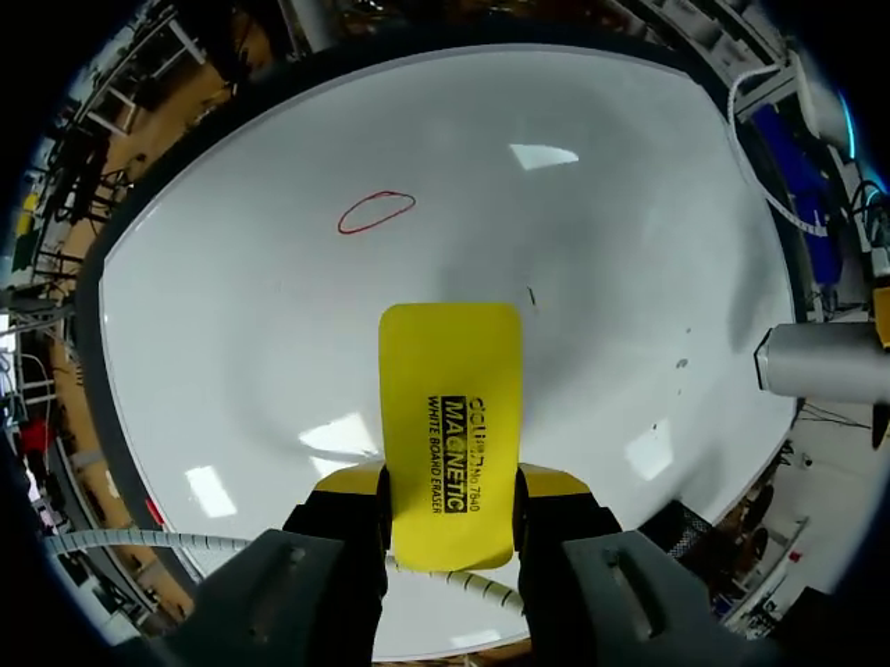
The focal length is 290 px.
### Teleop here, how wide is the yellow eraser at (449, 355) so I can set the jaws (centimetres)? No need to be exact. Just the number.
4

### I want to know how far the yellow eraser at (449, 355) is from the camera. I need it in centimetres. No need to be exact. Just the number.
9

